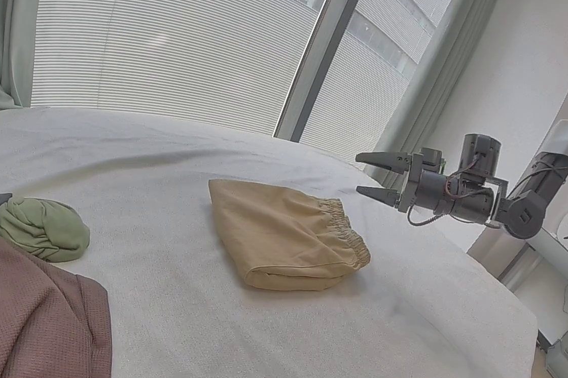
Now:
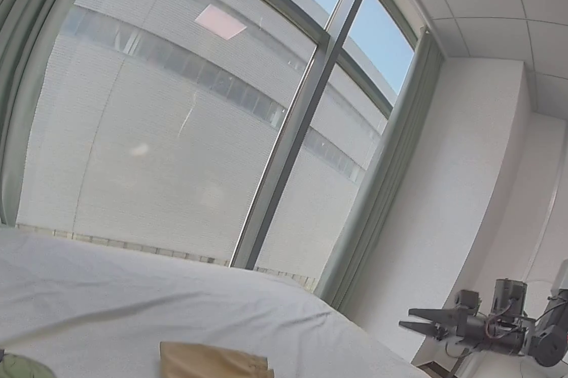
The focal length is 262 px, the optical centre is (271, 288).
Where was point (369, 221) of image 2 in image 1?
[429, 102]
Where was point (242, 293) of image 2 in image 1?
[292, 158]
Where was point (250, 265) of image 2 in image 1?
[294, 142]
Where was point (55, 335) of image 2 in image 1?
[77, 181]
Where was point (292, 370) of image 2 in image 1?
[360, 232]
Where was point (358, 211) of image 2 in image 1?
[418, 88]
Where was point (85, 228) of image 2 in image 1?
[109, 99]
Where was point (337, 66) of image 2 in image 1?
out of view
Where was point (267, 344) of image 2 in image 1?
hidden
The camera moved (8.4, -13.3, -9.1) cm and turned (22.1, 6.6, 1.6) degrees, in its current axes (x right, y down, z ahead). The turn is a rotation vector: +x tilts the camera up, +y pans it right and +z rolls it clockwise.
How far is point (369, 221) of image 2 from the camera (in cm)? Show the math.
Same point in image 1: (429, 102)
Lens distortion: too large to triangulate
Depth by eye ≈ 204.3 cm
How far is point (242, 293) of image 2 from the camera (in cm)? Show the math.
Same point in image 1: (292, 158)
Lens distortion: too large to triangulate
Depth by eye ≈ 121.5 cm
